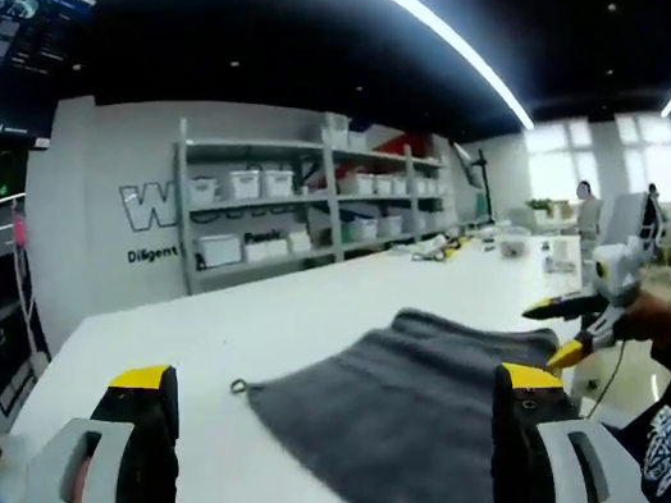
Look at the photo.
Of the white tabletop at (x=252, y=329) and the shelving at (x=291, y=218), the camera is farther from the shelving.
Of the point at (x=110, y=201) and the point at (x=543, y=219), the camera is farther from the point at (x=543, y=219).
Of the point at (x=430, y=41) and the point at (x=388, y=238), the camera is farther from the point at (x=388, y=238).
Of the point at (x=146, y=155) and the point at (x=336, y=132), the camera is farther from the point at (x=336, y=132).
The real-world distance between the white tabletop at (x=252, y=329) and the shelving at (x=291, y=218) is approximately 2.71 m.
The point at (x=388, y=238) and the point at (x=336, y=132) sit about 1.47 m from each other.
The camera sees the point at (x=176, y=250) at a depth of 2.38 m.
